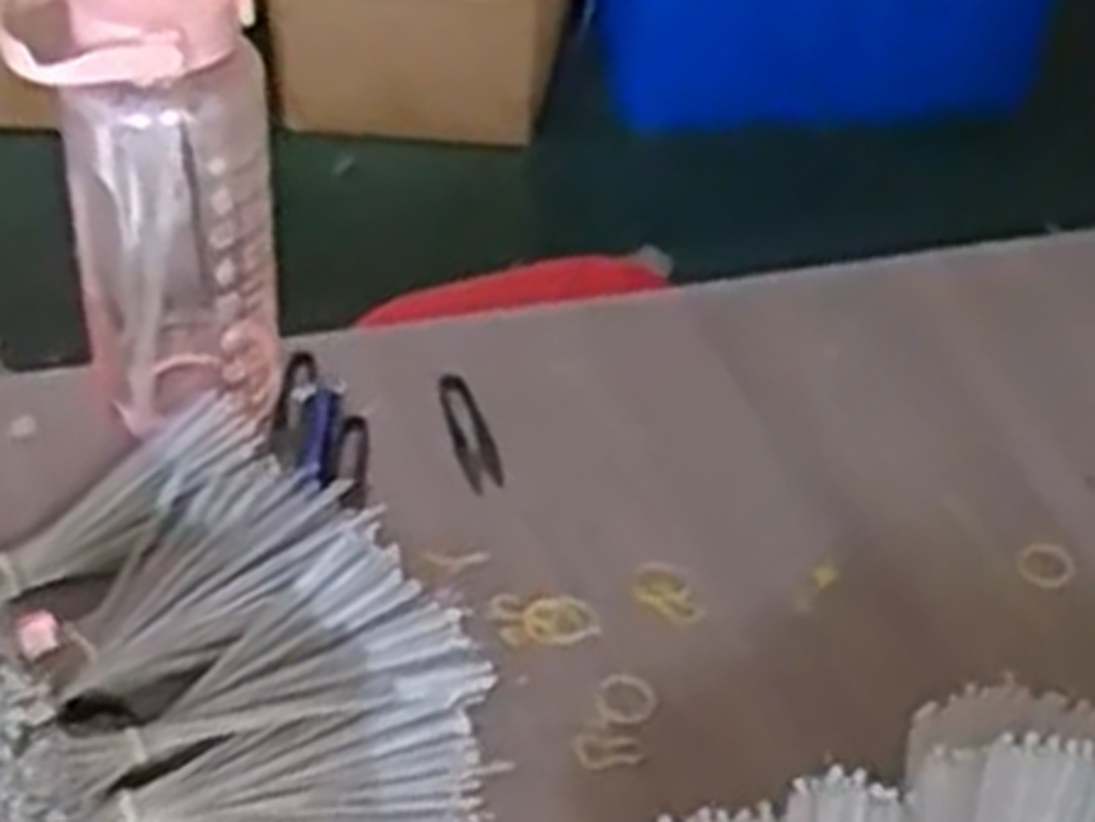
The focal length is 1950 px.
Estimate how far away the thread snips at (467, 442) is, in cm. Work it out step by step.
Endpoints: (447, 373), (486, 489)
Physical size ≈ 7.3 cm
Apparent size = √((486 - 447)² + (489 - 373)²) = 122 px
Distance = focal length × physical size / apparent size = 1950 × 7.3 / 122 = 116.7 cm
